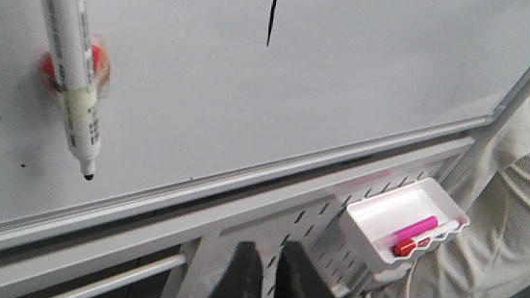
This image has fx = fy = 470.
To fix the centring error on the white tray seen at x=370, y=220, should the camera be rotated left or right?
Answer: right
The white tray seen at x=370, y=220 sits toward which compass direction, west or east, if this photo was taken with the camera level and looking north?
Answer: east
